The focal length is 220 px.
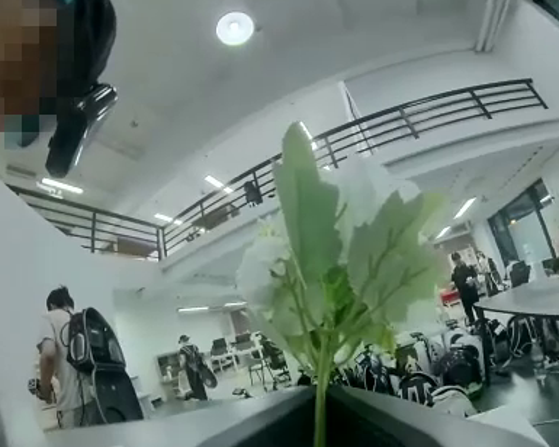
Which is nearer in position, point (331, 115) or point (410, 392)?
point (410, 392)

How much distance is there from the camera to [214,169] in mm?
6369

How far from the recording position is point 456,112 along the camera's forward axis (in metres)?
2.589

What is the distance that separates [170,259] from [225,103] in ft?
10.144

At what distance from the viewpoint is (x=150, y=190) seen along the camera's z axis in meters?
5.490

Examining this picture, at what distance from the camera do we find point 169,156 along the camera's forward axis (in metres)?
4.954

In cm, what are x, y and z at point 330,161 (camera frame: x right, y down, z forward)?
(73.9, -95.6, 332.6)

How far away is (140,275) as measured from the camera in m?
4.080

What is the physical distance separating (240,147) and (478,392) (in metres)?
6.454

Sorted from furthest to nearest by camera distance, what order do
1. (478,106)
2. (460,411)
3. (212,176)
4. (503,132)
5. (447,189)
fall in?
(212,176)
(447,189)
(478,106)
(503,132)
(460,411)

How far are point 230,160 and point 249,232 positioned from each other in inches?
137.80

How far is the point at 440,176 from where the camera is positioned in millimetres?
2662

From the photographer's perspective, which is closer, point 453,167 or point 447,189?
point 453,167

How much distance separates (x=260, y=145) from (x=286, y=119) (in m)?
1.006

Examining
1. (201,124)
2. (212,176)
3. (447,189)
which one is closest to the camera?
(447,189)

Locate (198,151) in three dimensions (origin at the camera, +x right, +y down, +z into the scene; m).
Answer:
(-1.743, -1.554, 4.816)

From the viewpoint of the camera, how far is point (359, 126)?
335.5cm

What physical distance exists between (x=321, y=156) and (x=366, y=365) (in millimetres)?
2971

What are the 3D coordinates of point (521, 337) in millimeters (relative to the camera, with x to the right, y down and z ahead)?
(2103, 886, 1002)

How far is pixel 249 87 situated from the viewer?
4.069 metres

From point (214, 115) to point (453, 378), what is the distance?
5.354 metres

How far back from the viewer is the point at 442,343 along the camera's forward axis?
164.5 centimetres

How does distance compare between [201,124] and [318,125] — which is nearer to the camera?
[201,124]
